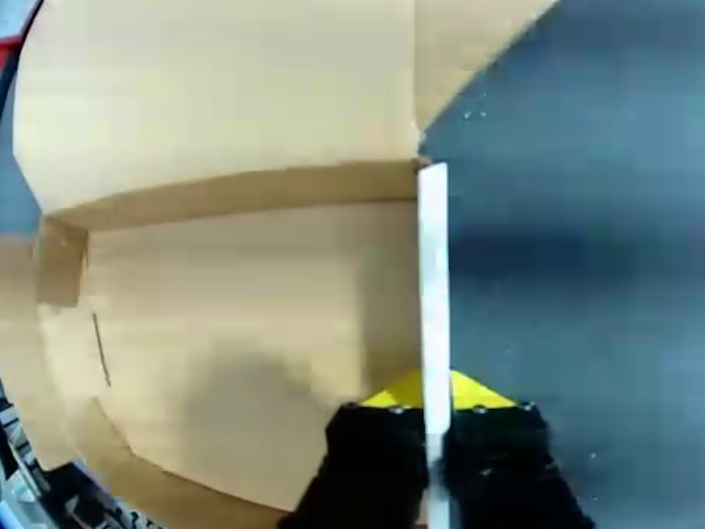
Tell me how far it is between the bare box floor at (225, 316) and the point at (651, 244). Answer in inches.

That's roughly 6.6 inches.

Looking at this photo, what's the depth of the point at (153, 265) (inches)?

Roughly 5.2 inches.

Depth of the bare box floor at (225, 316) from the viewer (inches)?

Around 4.9 inches.

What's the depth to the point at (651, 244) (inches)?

The point at (651, 244) sits about 3.3 inches away.

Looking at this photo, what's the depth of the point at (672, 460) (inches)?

Roughly 3.2 inches from the viewpoint.

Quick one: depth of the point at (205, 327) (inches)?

About 5.0 inches from the camera.

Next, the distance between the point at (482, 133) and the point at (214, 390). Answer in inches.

Roughly 5.9 inches in a straight line.

